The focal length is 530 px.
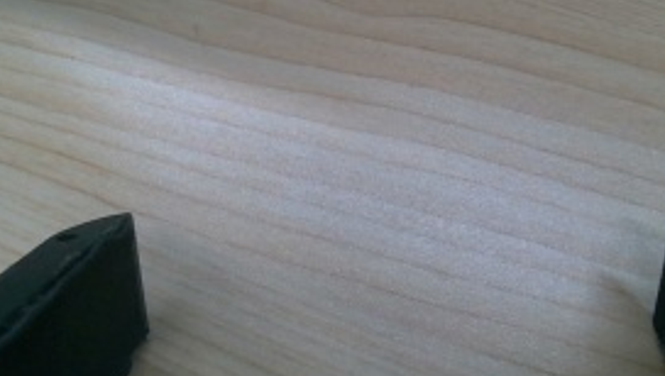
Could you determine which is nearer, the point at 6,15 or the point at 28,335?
the point at 28,335

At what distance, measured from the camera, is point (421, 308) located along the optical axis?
0.328ft

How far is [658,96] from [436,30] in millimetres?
54

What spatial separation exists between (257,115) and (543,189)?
6.4 centimetres

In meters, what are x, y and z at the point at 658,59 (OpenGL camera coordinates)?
(0.079, 0.031, -0.125)

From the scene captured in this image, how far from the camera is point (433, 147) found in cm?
11.6

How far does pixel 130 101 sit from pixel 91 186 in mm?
22

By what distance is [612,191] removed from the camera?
11.0 centimetres

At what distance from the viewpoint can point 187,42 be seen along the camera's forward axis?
131 millimetres

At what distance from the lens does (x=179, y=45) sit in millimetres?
131

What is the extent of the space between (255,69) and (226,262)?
0.157 feet

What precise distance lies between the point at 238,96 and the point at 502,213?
0.064 m

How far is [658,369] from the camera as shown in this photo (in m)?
0.093

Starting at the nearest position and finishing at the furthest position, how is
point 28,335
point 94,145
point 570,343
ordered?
point 28,335, point 570,343, point 94,145

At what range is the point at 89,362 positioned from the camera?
70 millimetres

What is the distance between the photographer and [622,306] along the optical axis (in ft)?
0.324

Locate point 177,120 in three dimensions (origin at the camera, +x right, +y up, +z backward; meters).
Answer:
(-0.035, 0.015, -0.121)

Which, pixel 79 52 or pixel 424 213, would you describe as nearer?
pixel 424 213

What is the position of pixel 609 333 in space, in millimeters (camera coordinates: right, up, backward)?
(52, -27, -97)

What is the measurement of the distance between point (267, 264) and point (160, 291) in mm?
21

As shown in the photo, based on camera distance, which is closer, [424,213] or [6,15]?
[424,213]

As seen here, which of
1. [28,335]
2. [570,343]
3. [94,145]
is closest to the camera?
[28,335]

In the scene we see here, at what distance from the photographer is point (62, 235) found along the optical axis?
0.076 meters
